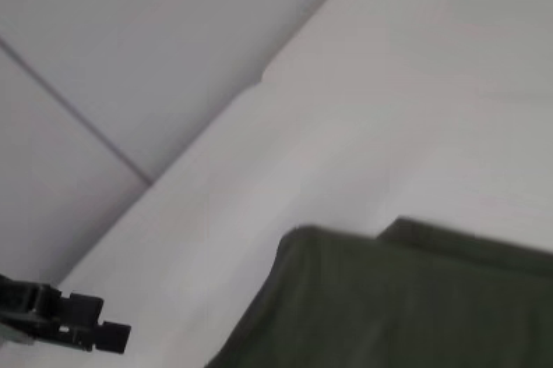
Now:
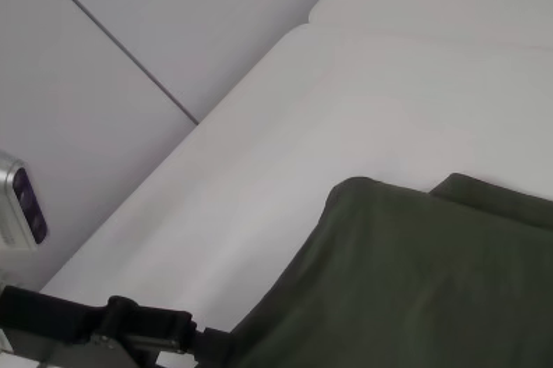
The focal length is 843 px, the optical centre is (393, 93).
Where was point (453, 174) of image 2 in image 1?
[398, 219]
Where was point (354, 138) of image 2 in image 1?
[305, 189]
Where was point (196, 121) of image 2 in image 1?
[149, 181]
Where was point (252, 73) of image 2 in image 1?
[205, 130]
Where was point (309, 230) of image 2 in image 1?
[260, 280]
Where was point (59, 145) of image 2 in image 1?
[10, 207]
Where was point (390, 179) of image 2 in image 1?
[340, 226]
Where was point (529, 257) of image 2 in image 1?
[472, 293]
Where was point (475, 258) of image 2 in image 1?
[421, 298]
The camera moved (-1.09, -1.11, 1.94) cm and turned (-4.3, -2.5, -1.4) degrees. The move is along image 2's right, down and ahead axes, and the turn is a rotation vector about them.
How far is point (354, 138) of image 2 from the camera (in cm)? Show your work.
Match in image 1: (305, 189)
Lens distortion: small
Corrected for the turn = (305, 189) rotated by (4.3, 2.5, 1.4) degrees = (341, 123)
Parallax in y = 123 − 138 = -15 px
Pixels from centre = 123 − 93 = 30 px
Depth = (focal length × move down − pixels from centre × move ahead) / parallax = (843 × (-1.11) − 30 × 1.94) / (-15) = (-935.73 − 58.2) / (-15) = -993.93 / (-15) = 66.3 cm
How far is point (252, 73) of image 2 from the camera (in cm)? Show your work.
Match in image 1: (205, 130)
Lens distortion: small
Corrected for the turn = (205, 130) rotated by (4.3, 2.5, 1.4) degrees = (243, 63)
Parallax in y = 63 − 73 = -10 px
Pixels from centre = 63 − 93 = -30 px
Depth = (focal length × move down − pixels from centre × move ahead) / parallax = (843 × (-1.11) − (-30) × 1.94) / (-10) = (-935.73 − (-58.2)) / (-10) = -877.53 / (-10) = 87.8 cm
